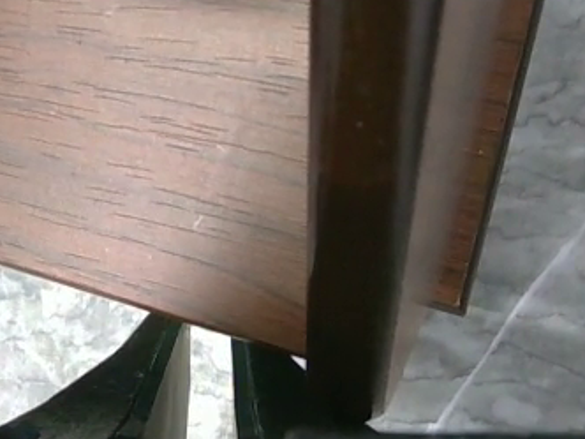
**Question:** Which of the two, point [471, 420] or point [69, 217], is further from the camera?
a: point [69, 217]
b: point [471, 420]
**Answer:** b

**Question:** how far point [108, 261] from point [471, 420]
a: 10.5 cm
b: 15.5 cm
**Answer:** a

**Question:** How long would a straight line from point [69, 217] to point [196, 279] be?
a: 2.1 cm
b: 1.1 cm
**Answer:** a

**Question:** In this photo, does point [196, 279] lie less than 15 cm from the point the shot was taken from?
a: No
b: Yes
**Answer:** b

